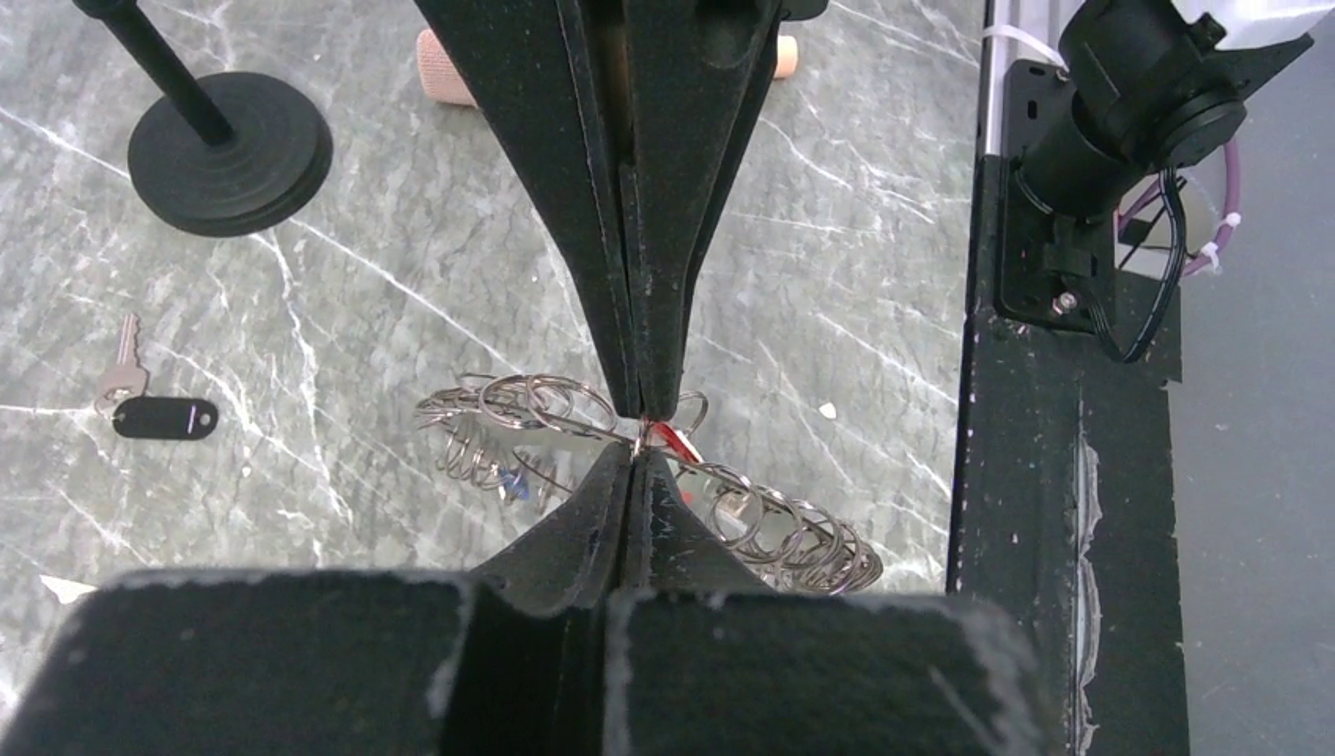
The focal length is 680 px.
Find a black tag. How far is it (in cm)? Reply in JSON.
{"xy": [169, 418], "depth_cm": 34.6}
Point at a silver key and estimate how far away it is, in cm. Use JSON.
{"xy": [123, 385], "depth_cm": 35.3}
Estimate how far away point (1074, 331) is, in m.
0.396
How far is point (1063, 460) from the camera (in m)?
0.369
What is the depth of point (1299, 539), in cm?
36.3
